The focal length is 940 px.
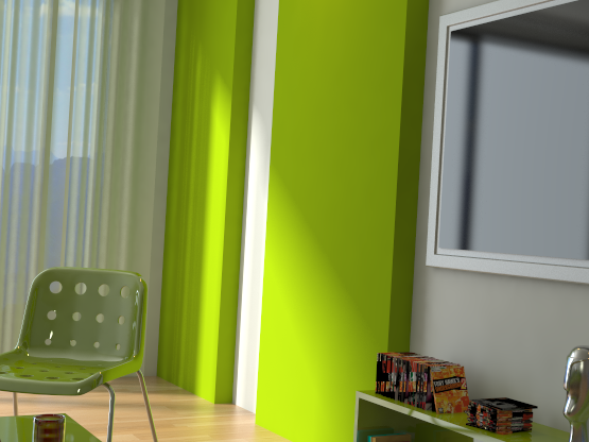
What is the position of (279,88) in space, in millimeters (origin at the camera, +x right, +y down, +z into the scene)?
(-69, -629, 4491)

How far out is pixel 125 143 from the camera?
18.1 feet

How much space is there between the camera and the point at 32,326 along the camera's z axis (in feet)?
11.7

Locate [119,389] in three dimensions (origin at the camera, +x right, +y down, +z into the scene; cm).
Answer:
(-97, 93, 527)

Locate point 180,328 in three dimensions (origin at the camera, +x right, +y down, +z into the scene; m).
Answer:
(-0.65, 0.62, 5.45)

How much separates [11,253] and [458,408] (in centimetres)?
304

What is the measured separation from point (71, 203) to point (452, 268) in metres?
2.76

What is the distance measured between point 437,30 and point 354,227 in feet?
2.79

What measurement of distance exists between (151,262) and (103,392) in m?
0.91

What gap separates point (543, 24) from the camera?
2.99 m

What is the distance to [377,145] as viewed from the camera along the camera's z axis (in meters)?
3.70

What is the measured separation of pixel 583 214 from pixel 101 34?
3438 mm

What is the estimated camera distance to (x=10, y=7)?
5195 mm

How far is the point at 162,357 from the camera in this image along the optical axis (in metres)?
5.69

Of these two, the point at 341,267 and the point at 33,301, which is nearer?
the point at 33,301

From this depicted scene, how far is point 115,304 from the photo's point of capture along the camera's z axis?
3.57 m

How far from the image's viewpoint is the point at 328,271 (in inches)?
157

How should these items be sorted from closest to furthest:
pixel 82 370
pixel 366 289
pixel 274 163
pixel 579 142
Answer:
pixel 579 142, pixel 82 370, pixel 366 289, pixel 274 163

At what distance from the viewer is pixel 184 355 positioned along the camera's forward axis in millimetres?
5391

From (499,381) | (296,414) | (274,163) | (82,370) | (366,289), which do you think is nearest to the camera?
(499,381)

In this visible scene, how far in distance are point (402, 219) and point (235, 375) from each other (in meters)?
1.80

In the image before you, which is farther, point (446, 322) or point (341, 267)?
point (341, 267)

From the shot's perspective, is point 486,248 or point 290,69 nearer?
point 486,248
